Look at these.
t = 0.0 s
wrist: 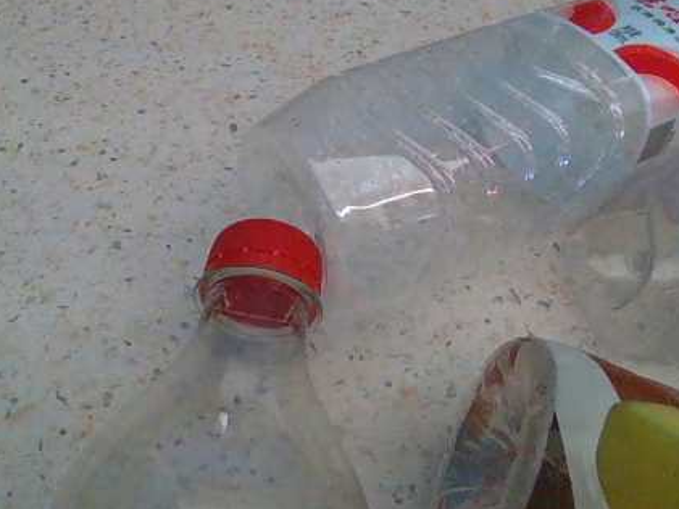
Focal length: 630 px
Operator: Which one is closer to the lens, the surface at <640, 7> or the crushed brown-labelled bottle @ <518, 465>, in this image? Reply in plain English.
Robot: It's the crushed brown-labelled bottle @ <518, 465>.
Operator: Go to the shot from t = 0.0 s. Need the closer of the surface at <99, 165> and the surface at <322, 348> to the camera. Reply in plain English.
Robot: That's the surface at <322, 348>.
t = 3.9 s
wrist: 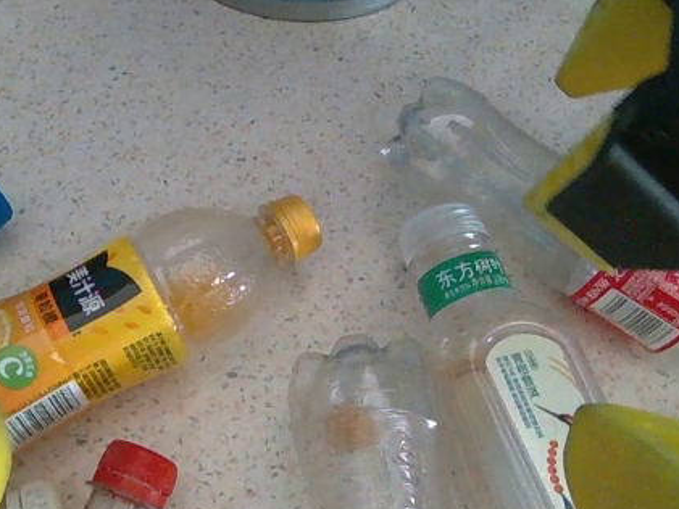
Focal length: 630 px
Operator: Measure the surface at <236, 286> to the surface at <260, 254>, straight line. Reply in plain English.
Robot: Straight line: 2.3 centimetres.
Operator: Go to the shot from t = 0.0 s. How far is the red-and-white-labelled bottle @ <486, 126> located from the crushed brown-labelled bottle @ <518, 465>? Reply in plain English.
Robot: Around 9.1 centimetres.
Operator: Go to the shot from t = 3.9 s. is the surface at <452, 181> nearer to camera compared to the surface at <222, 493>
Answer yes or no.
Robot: no
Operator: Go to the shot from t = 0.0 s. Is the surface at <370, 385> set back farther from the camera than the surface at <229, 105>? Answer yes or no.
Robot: no
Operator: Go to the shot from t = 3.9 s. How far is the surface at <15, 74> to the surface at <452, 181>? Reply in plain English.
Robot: I'd say 26.7 centimetres.
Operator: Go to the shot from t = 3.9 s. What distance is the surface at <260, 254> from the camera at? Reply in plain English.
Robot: 28.3 centimetres from the camera.
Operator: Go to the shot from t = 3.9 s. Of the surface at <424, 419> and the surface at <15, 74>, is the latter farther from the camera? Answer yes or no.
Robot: yes
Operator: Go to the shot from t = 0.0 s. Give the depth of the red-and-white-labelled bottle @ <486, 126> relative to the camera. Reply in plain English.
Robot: Around 17.3 centimetres.
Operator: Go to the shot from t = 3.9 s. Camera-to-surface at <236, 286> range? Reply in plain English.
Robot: 26.6 centimetres.
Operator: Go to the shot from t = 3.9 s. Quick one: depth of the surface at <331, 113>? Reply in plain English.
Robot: About 37.7 centimetres.
